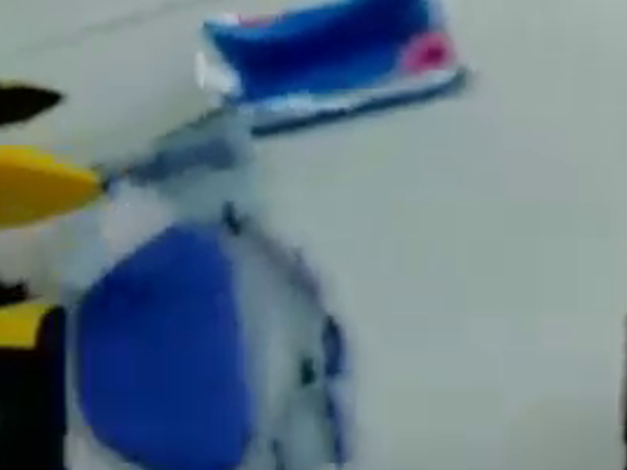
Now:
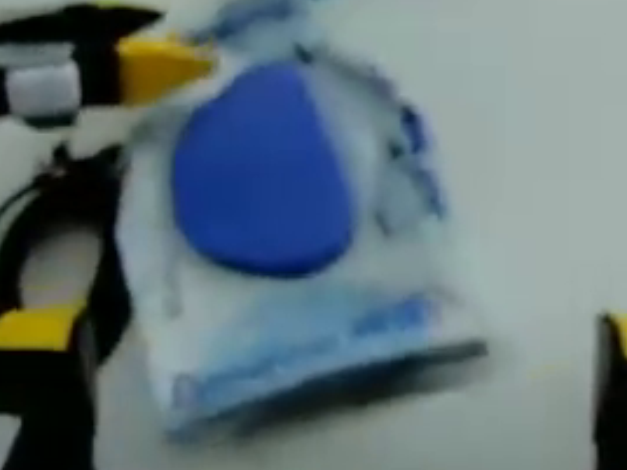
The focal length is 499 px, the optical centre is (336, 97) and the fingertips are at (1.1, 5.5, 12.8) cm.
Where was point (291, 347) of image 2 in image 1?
out of view
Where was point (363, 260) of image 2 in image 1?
out of view
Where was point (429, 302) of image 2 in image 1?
out of view
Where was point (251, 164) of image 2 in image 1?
[153, 349]
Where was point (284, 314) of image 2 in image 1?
out of view
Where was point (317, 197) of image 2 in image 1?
[213, 405]
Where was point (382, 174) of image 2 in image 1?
[288, 397]
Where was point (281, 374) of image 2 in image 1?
out of view
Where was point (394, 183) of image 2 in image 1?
[298, 415]
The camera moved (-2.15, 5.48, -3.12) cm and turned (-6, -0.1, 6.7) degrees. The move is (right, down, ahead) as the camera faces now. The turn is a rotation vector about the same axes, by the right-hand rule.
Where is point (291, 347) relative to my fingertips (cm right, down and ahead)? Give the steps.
Same point in image 1: out of view, so can't triangulate
Estimated depth ≈ 13.5 cm
Right of the camera ≈ -1.4 cm
Down from the camera ≈ 7.4 cm
Offset = (right, down, depth) − fingertips = (-1.4, 7.4, 13.5) − (1.1, 5.5, 12.8) = (-2.5, 1.9, 0.7) cm
Is that point where the fingertips would close? no
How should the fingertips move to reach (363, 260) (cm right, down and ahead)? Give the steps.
Same point in image 1: out of view, so can't triangulate
Estimated depth ≈ 15.8 cm
Right of the camera ≈ 0.9 cm
Down from the camera ≈ 5.4 cm
Offset = (right, down, depth) − fingertips = (0.9, 5.4, 15.8) − (1.1, 5.5, 12.8) = (-0.2, -0.1, 3.0) cm
Is that point where the fingertips would close? no
